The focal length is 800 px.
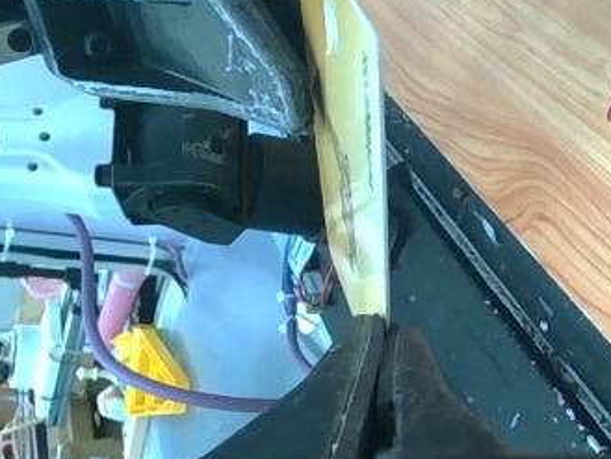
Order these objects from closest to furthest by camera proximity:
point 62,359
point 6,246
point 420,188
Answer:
point 420,188 < point 6,246 < point 62,359

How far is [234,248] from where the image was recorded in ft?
2.438

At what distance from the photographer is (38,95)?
0.474 metres

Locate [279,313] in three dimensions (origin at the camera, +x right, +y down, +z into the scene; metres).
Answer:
(-0.018, 0.065, 0.627)

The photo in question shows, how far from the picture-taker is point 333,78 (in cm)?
14.5

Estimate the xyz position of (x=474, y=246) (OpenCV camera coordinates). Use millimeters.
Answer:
(89, 9, 410)

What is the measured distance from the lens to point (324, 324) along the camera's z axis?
542mm

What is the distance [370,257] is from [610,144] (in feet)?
0.701

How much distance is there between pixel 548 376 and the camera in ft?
1.114

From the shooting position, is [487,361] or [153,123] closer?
[487,361]

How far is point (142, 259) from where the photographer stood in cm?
90.3

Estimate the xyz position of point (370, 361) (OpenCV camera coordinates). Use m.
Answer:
(0.010, 0.019, 0.117)

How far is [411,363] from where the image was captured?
0.114 meters

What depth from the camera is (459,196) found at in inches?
16.72

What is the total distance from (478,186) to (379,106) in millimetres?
291

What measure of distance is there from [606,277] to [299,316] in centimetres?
29.3

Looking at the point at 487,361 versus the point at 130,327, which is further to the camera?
the point at 130,327

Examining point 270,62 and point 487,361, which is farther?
point 487,361

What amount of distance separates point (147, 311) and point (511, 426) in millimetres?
709

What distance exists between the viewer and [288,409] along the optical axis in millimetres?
98

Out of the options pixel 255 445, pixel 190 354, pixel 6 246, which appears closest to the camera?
pixel 255 445

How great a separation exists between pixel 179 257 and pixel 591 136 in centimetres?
61.4

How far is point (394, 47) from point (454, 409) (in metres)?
0.436
